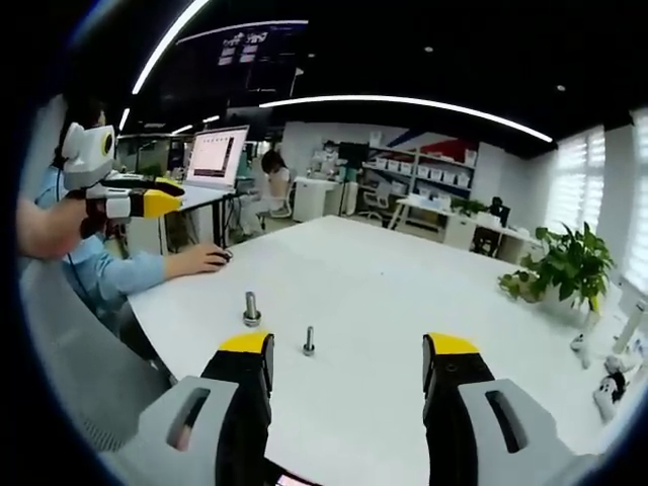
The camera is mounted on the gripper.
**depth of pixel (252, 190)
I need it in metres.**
2.45 meters

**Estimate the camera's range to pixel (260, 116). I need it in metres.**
1.70 meters

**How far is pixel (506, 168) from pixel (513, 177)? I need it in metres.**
0.29 meters

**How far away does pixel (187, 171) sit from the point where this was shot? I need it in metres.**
0.75 meters

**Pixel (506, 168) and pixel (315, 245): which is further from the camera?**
pixel (506, 168)

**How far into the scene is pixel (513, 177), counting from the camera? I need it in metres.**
3.82 meters

